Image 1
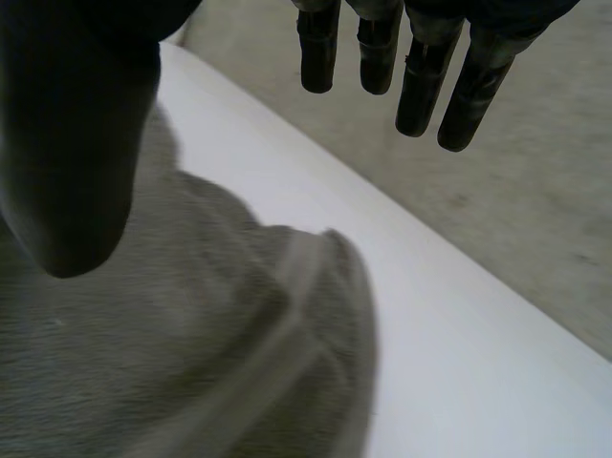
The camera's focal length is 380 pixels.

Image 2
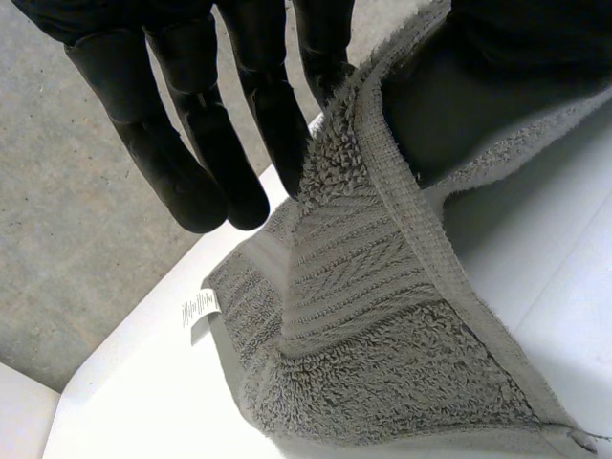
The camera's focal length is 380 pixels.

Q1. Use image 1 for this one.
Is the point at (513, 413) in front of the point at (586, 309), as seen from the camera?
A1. Yes

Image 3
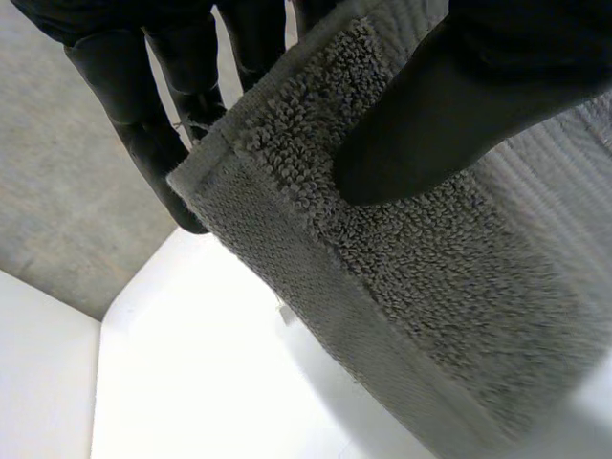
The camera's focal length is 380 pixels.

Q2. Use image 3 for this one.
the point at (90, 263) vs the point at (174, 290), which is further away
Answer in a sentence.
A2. I think the point at (90, 263).

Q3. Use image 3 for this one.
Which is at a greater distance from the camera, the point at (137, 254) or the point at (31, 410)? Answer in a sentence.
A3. That would be the point at (137, 254).

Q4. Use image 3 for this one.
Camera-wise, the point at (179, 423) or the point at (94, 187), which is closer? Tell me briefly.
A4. Should be the point at (179, 423).

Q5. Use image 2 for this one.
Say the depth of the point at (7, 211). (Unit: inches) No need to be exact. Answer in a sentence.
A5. It's 20 in away.

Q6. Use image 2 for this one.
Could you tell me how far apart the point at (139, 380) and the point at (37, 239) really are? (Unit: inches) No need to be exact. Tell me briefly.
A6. Somewhere around 12 in.

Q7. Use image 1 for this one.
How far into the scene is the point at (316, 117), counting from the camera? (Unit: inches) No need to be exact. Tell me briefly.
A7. Approximately 31 in.

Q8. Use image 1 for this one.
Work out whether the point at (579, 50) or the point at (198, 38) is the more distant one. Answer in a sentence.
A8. The point at (198, 38) is the farther one.

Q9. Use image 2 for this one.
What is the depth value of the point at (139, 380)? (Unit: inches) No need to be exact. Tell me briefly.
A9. 16 in from the camera.

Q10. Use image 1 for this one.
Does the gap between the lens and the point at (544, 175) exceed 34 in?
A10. No

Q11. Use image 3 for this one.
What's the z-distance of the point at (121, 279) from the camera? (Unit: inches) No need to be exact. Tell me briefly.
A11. Around 25 in.

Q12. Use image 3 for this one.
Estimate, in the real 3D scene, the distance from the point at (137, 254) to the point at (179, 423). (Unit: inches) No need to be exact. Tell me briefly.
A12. Close to 16 in.

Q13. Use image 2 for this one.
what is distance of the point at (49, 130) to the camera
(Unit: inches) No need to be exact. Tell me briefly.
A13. 21 in, roughly.

